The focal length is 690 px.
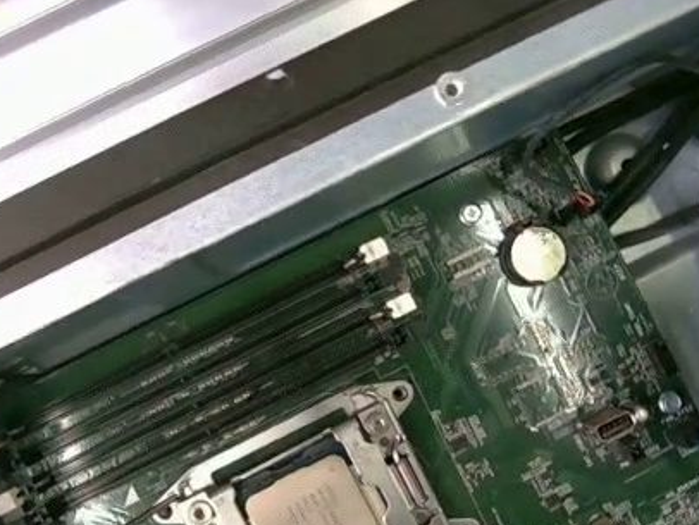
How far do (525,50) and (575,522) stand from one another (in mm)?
200

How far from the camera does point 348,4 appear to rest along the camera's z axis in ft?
0.924

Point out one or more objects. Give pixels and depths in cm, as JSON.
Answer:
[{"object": "cpu", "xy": [314, 524], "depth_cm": 23.0}]

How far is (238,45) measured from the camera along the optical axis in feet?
0.906

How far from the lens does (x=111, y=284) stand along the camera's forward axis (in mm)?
94

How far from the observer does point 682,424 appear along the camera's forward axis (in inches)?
9.98

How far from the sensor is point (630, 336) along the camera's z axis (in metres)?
0.256

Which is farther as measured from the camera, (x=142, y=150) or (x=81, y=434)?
(x=81, y=434)

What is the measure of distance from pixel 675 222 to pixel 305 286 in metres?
0.149

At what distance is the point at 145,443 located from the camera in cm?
23.3

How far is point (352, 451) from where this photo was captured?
23.4 centimetres

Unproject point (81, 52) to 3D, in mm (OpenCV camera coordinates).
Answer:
(-106, -83, 269)

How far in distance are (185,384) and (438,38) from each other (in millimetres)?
171

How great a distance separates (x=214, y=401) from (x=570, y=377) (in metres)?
0.129

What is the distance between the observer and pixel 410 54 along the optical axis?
99 mm

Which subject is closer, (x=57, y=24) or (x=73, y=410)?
(x=73, y=410)

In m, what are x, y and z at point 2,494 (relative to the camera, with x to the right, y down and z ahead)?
(-0.114, 0.076, 0.211)
